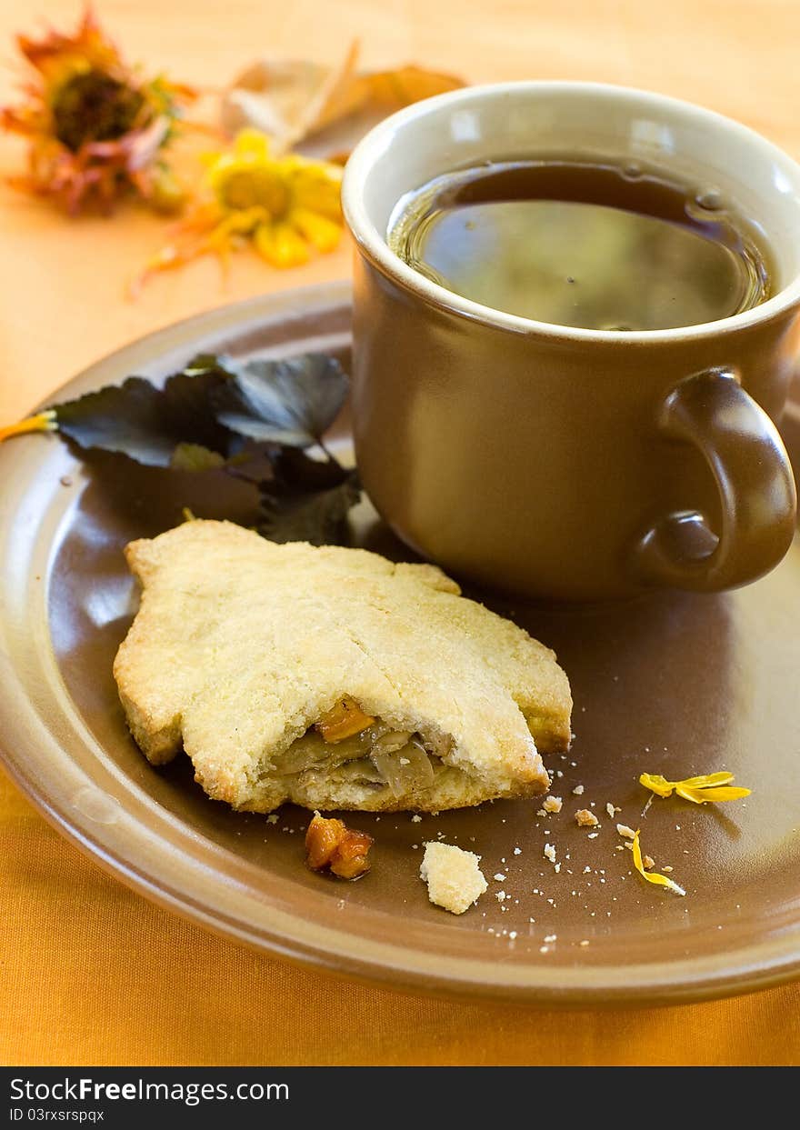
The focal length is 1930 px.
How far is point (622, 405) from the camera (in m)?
0.364
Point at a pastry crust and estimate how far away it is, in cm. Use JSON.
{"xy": [317, 650], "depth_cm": 36.5}
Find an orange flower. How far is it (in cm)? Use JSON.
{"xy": [259, 207], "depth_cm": 57.5}
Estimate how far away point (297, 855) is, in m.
0.352
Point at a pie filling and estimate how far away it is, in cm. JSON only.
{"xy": [366, 756], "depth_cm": 36.6}
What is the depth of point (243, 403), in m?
0.430
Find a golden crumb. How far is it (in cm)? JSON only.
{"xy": [452, 875], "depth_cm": 34.8}
